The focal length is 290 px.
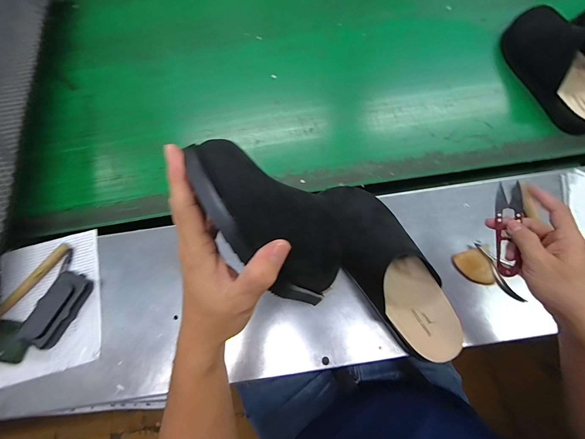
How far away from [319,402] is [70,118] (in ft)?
2.371

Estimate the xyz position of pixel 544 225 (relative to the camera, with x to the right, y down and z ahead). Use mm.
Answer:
(288, 7, 330)

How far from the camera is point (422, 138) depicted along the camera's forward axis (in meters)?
0.541

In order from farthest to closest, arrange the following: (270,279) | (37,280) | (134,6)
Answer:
(134,6), (37,280), (270,279)

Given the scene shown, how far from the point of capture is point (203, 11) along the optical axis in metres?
0.716

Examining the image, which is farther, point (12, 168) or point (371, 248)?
point (12, 168)

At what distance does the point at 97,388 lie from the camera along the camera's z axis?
0.403 meters

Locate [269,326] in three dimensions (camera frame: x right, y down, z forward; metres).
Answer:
(-0.048, 0.222, 0.595)

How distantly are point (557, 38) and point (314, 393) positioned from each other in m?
0.769

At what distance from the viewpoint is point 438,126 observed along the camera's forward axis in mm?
546

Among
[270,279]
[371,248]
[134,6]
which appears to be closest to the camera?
[270,279]

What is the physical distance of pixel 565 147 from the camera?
20.46 inches

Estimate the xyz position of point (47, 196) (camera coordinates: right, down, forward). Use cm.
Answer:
(-44.7, -4.2, 52.5)

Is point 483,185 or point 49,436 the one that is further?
point 49,436

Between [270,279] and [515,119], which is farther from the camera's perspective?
[515,119]

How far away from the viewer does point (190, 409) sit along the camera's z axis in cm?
24.2

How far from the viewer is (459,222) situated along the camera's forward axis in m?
0.473

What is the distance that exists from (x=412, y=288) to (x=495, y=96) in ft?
1.492

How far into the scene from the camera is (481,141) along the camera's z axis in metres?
0.532

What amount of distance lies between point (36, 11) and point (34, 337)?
0.640 meters

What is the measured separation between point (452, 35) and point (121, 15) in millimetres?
799

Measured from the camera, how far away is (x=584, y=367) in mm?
304

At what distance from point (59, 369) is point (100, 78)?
0.588 metres
